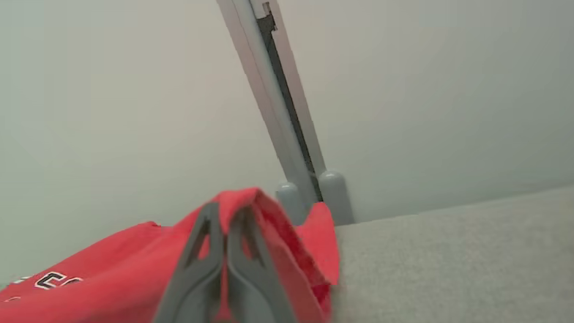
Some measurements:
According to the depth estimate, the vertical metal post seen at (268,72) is 518 mm from the camera.
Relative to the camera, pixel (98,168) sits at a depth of 621 mm.
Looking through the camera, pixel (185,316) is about 65 mm away.
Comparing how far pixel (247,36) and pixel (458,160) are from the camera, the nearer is pixel (247,36).
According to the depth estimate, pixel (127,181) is 632 mm from the camera.
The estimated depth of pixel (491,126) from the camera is 534 mm.
